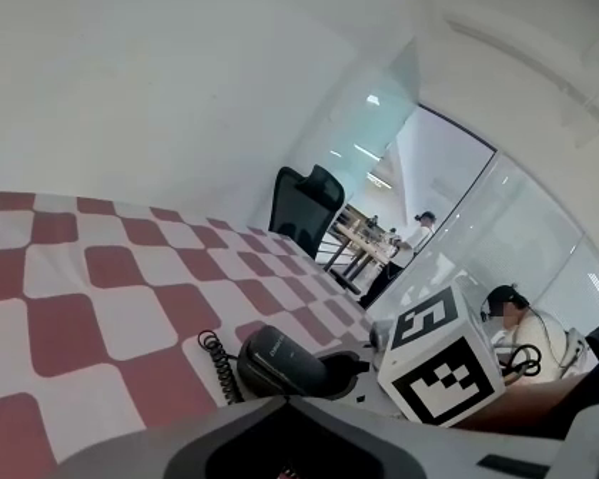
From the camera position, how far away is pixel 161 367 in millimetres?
149

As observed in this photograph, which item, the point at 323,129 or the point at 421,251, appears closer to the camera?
the point at 323,129

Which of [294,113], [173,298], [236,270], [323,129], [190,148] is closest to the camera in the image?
[173,298]

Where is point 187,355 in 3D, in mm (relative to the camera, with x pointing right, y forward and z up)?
(-112, 175, -111)

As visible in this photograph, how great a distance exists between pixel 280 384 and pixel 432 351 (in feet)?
0.42

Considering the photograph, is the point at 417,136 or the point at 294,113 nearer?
the point at 294,113

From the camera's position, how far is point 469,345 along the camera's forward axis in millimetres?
95

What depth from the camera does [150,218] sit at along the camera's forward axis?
35.6 cm

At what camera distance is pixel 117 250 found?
0.24 meters

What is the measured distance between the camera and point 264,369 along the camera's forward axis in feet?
0.53

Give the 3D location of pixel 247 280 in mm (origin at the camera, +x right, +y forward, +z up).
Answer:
(-93, 372, -71)

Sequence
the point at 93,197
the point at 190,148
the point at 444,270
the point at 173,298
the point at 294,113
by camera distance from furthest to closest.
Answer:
the point at 444,270 > the point at 294,113 > the point at 190,148 > the point at 93,197 > the point at 173,298

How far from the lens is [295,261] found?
2.004 feet

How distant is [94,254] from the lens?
0.21m

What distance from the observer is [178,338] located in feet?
0.61

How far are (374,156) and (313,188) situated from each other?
44.64 inches

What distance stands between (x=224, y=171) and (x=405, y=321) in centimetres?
114.4

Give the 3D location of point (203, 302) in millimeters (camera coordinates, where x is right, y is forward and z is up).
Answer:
(-126, 256, -79)

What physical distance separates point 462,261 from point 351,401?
2.18 m

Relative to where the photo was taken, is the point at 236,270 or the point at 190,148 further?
the point at 190,148

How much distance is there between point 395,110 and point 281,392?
227.3 cm

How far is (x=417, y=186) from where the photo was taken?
7.765ft

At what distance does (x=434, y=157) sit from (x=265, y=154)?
198.7 centimetres
